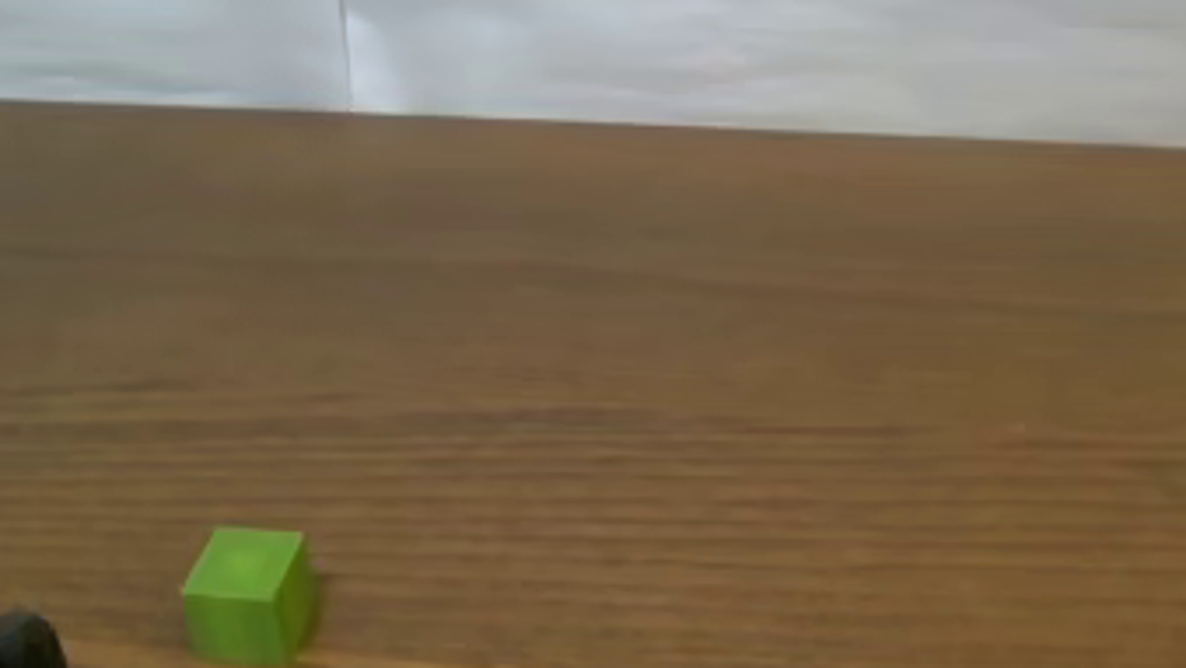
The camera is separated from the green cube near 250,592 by 12 in.
